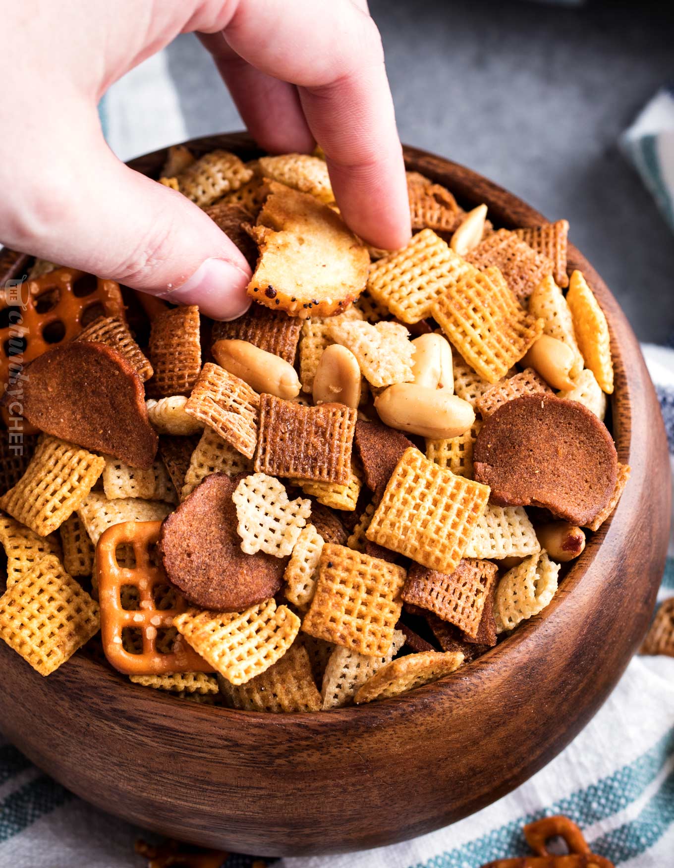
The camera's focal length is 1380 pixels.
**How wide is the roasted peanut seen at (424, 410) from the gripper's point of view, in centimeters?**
Around 0.9 cm across.

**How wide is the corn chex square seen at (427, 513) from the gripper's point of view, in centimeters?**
Around 2.2 cm across.

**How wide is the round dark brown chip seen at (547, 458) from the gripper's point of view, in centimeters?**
Around 2.7 cm across.

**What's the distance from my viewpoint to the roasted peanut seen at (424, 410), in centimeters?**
Maybe 25.7 cm.

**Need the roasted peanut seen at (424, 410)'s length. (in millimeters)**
19 mm.

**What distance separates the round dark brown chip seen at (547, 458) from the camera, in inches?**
Its depth is about 10.3 in.

